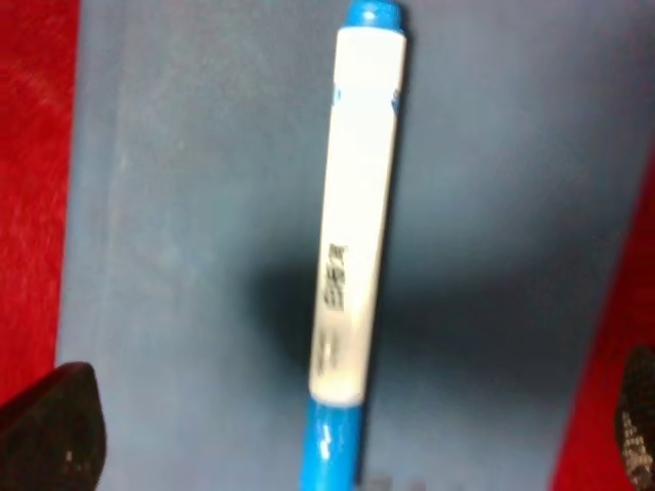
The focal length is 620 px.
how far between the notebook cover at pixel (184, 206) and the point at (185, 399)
roughly 0.059 m
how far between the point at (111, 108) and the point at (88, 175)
roughly 0.020 m
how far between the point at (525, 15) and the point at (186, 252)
roughly 0.114 m
